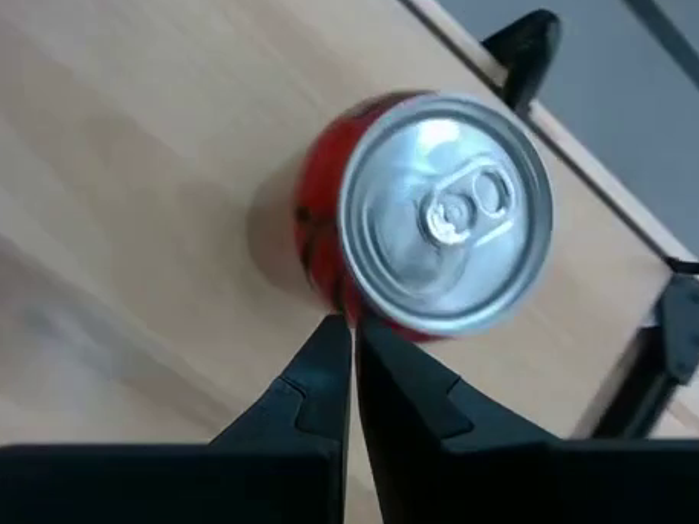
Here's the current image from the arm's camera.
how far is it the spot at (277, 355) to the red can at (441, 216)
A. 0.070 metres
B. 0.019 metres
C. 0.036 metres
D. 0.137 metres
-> D. 0.137 metres
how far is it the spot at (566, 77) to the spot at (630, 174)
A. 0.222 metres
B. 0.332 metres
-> B. 0.332 metres
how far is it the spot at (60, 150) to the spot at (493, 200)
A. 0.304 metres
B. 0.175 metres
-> B. 0.175 metres
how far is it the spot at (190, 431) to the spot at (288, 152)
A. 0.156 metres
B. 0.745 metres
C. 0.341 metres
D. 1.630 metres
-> A. 0.156 metres
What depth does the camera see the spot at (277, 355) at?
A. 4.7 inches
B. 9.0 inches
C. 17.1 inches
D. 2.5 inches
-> B. 9.0 inches
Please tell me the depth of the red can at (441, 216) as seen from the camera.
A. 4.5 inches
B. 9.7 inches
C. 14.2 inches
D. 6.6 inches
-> A. 4.5 inches
